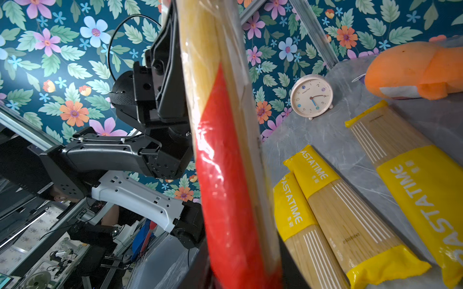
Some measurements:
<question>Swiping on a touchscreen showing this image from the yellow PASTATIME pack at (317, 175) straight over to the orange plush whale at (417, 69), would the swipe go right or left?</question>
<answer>Right.</answer>
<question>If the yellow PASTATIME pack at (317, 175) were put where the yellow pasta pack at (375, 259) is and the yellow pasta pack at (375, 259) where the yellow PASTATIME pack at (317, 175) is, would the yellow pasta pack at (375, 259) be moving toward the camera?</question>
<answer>No.</answer>
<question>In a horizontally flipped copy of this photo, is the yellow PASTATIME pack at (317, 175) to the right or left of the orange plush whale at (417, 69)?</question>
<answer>Right.</answer>
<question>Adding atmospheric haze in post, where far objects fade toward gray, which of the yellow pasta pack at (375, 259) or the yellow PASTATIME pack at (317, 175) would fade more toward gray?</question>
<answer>The yellow PASTATIME pack.</answer>
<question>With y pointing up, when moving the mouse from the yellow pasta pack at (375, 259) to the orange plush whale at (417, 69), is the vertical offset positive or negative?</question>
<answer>Positive.</answer>
